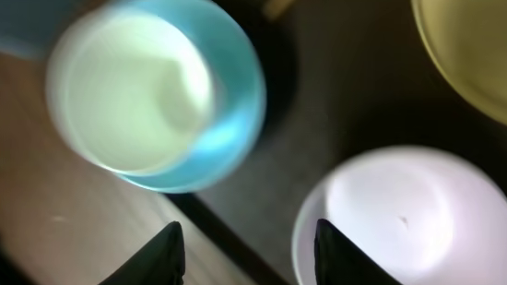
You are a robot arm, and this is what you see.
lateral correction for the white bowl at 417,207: Right
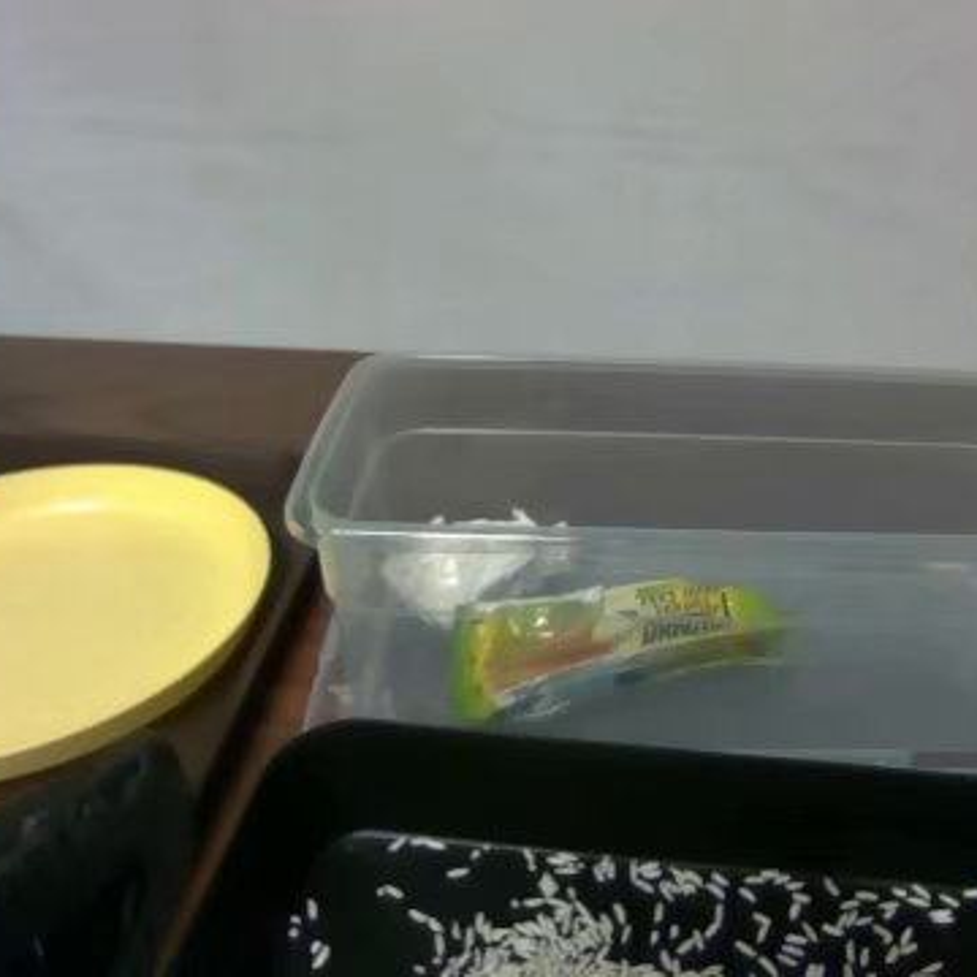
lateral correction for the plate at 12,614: Left
